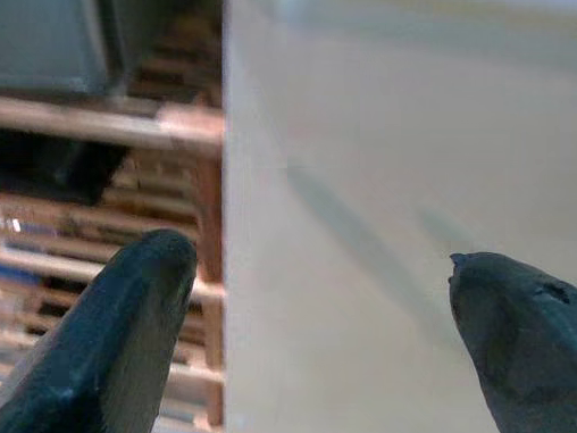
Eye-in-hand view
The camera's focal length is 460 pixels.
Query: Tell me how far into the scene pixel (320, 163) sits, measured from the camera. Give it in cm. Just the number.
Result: 26.1
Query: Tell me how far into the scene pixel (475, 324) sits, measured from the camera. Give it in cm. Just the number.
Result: 9.0
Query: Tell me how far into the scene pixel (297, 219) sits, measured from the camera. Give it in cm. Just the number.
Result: 29.6
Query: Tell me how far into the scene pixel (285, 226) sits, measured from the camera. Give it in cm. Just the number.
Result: 30.2
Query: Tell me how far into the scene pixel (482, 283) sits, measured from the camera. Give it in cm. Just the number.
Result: 8.6
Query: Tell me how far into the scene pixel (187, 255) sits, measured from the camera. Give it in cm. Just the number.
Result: 9.7
